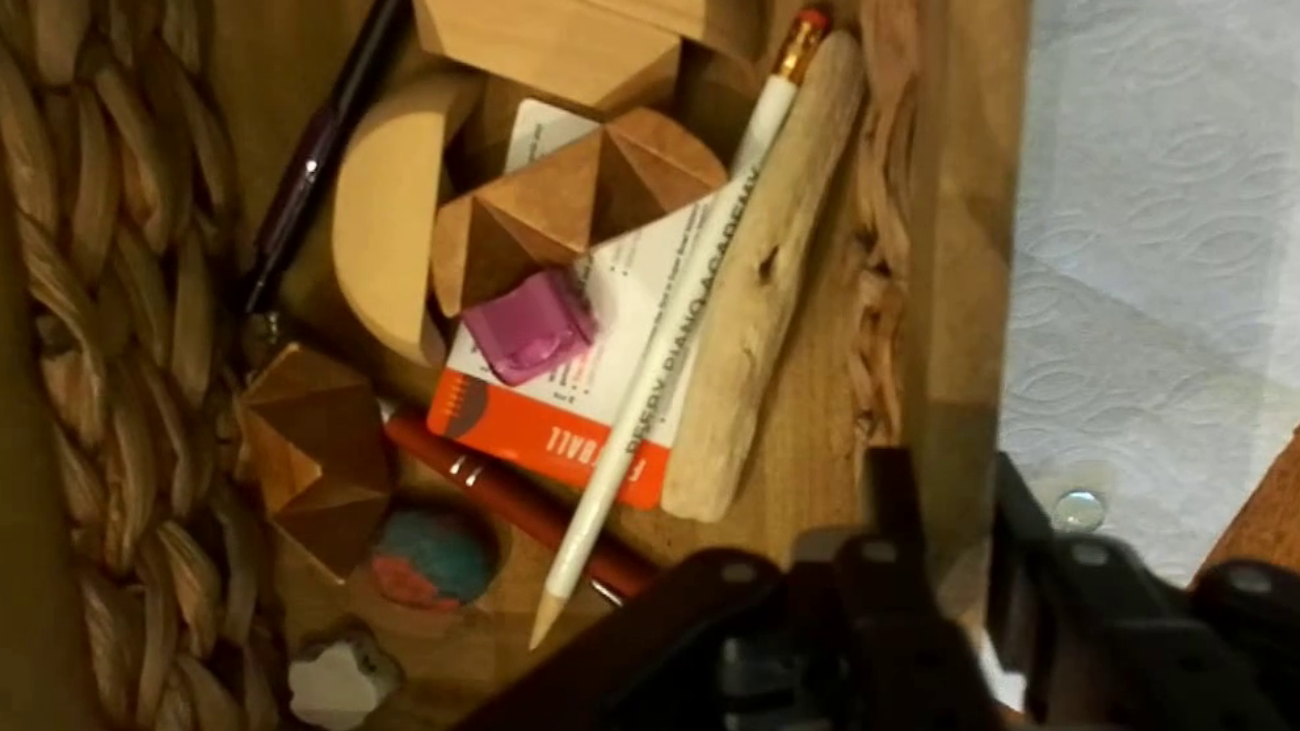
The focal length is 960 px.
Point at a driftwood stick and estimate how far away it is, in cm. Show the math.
Location: (761, 273)
Edges: (684, 516), (840, 32)
Apparent size = √((840 - 684)² + (516 - 32)²) = 509 px
Actual size ≈ 12.6 cm
Depth = focal length × actual size / apparent size = 960 × 12.6 / 509 = 23.8 cm
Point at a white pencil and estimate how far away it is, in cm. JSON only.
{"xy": [661, 358], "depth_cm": 24.3}
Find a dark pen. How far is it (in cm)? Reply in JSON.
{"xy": [318, 152], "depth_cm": 24.8}
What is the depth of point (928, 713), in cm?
8.9
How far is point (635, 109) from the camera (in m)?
0.228
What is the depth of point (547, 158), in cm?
22.2
